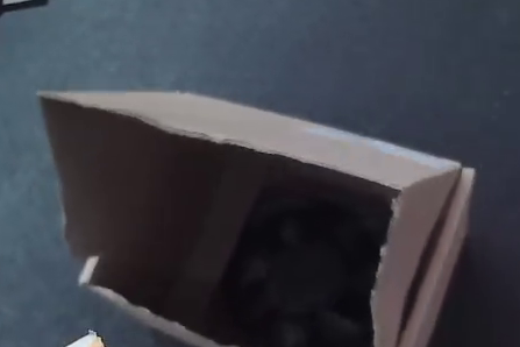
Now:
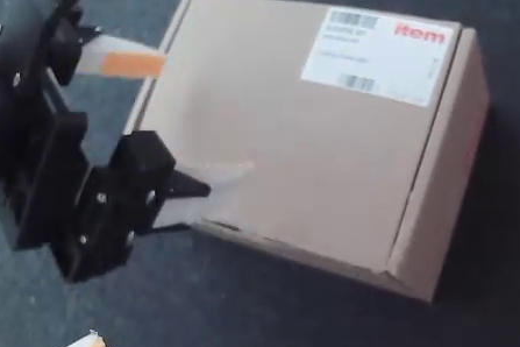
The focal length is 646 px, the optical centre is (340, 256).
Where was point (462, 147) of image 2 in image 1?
[443, 282]
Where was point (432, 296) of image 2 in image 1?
out of view
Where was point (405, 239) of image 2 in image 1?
out of view
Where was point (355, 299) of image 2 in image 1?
out of view
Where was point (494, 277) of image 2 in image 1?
out of view
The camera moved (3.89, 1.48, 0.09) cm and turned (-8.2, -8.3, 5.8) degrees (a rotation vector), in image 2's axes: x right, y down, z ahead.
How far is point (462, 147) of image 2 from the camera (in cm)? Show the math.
Same point in image 1: (443, 282)
Lens distortion: small
Corrected for the turn = (443, 282) rotated by (8.2, 8.3, -5.8) degrees = (540, 173)
Disparity in x = 540 - 462 = 78 px
Pixels from centre = 540 - 340 = 200 px
Depth = (focal length * move right - pixels from centre * move ahead) / disparity = (646 * 3.89 - 200 * 0.09) / 78 = (2512.94 - 18) / 78 = 2494.94 / 78 = 32.0 cm
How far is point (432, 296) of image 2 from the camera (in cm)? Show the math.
Same point in image 1: out of view, so can't triangulate
Depth: about 35.8 cm
